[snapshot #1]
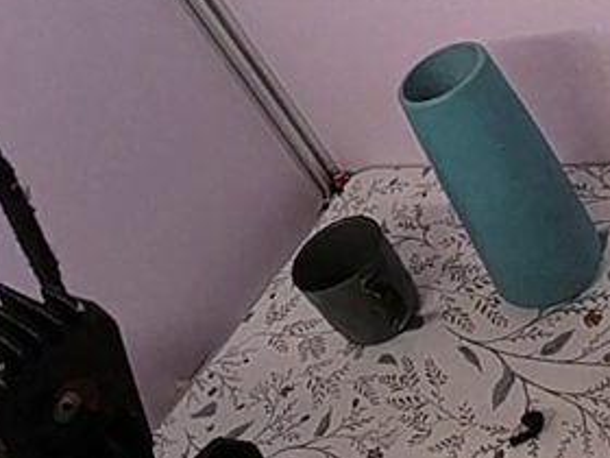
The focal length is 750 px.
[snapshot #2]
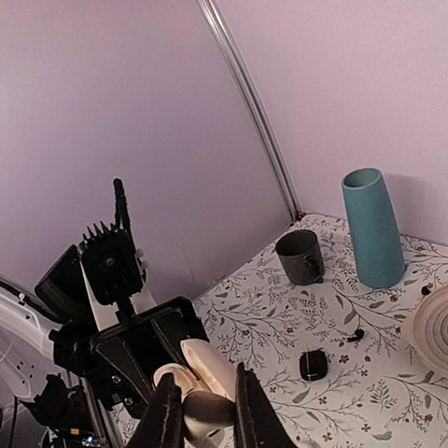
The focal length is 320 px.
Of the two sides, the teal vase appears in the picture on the right.
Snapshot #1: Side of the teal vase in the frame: right.
